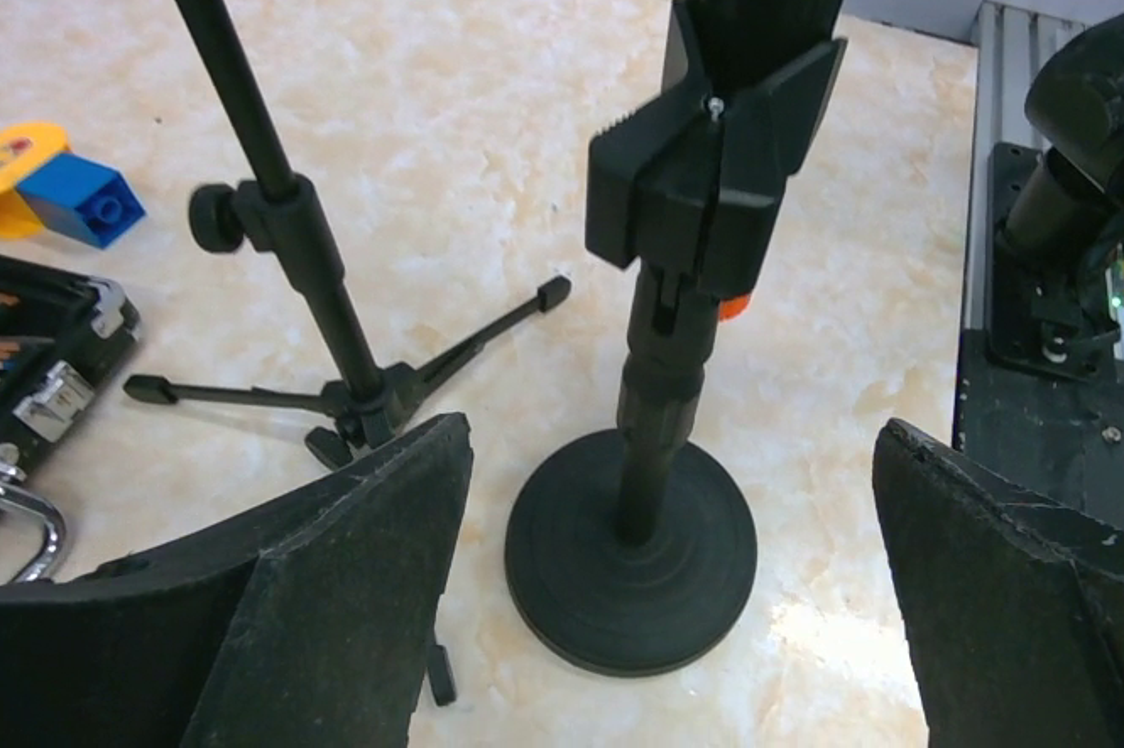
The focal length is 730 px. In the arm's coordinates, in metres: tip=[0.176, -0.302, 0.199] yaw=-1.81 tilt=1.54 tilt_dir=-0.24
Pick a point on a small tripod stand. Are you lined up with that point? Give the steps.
Small tripod stand: pixel (266, 211)
Going straight down, the gripper lands at: (637, 668)
Gap right in the picture: about -0.117 m
Gap up in the picture: about 0.087 m
Picture right, in the arm's axes = (cos(yaw), sin(yaw)) = (cos(-1.81), sin(-1.81)) = (-0.237, -0.972)
Picture up, in the arm's axes = (-sin(yaw), cos(yaw)) = (0.972, -0.237)
Move = gap right * picture right + gap up * picture up = -0.117 * (-0.237, -0.972) + 0.087 * (0.972, -0.237) = (0.112, 0.093) m
Target = tip + move = (0.176, -0.302) + (0.112, 0.093) = (0.288, -0.209) m
Distance to move = sqrt(0.112^2 + 0.093^2) = 0.146 m
Lined up (within 0.02 m)? 0.146 >= 0.02, so no
